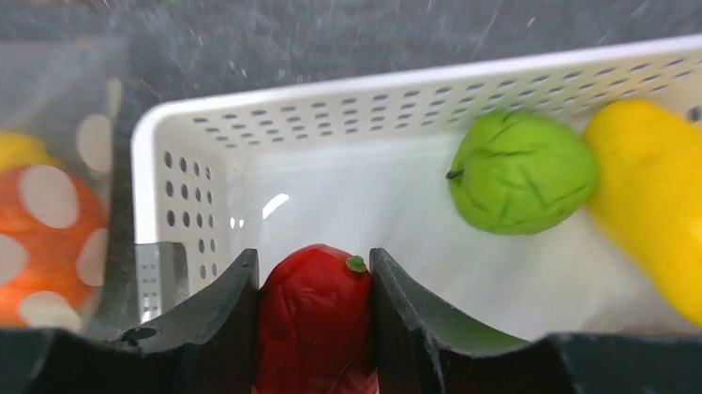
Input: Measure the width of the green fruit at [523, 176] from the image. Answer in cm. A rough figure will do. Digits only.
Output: 7
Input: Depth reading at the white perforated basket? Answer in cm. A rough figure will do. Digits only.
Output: 27
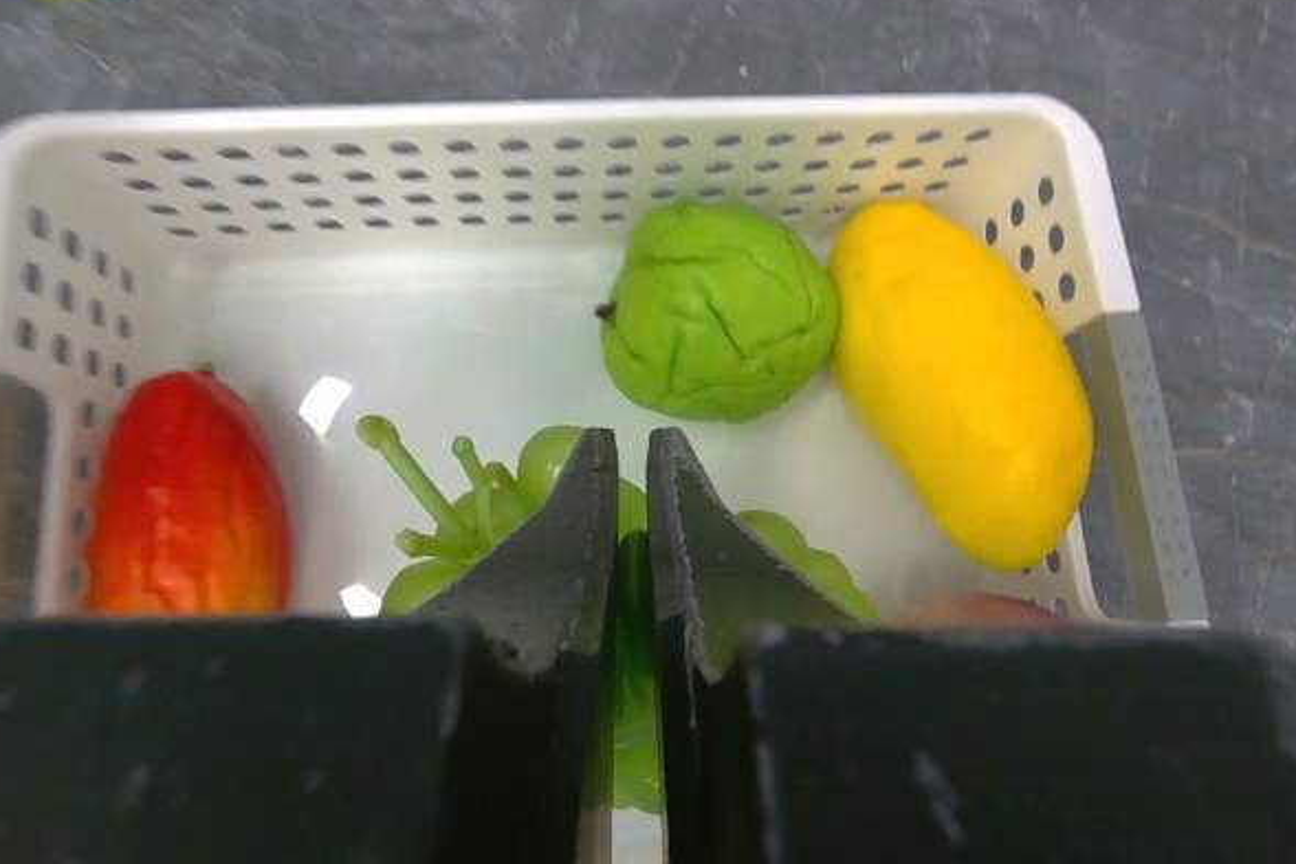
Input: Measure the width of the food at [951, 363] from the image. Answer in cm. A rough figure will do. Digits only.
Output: 6
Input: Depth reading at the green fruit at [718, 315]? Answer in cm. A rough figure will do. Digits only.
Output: 26
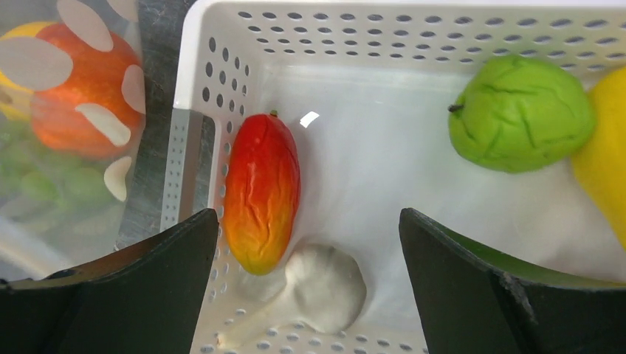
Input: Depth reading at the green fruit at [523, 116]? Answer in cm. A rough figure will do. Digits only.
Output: 16
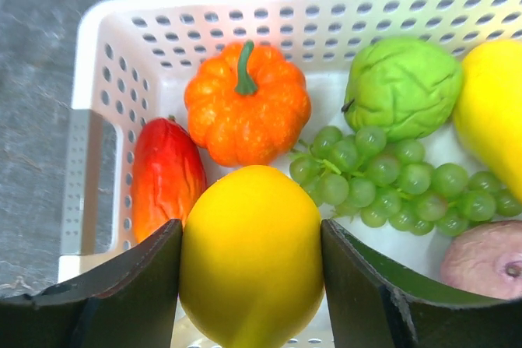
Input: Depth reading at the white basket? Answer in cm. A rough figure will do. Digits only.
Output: 22
